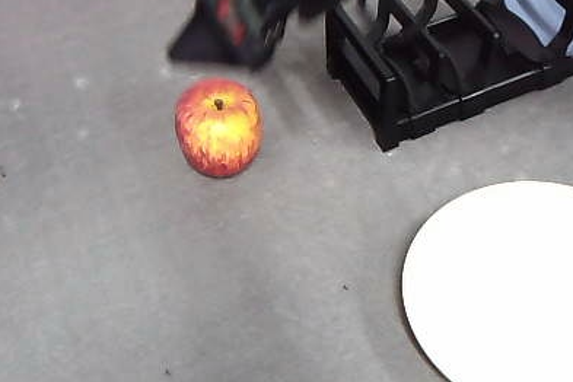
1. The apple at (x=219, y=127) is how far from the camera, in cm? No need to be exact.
52
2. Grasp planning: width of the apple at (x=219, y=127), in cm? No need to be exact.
7
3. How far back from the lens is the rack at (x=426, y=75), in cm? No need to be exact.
60
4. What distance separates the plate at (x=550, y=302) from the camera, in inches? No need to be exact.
19
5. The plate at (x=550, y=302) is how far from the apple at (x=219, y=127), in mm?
283
